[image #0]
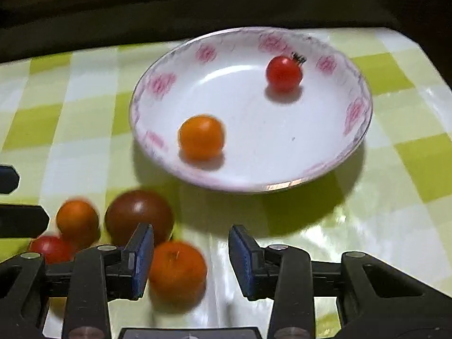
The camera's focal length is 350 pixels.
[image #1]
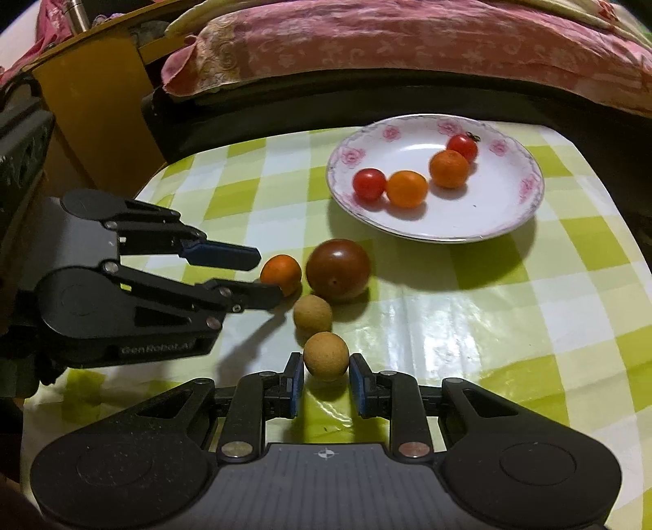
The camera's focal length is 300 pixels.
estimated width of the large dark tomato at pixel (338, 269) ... 42 mm.
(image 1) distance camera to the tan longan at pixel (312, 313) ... 184 mm.
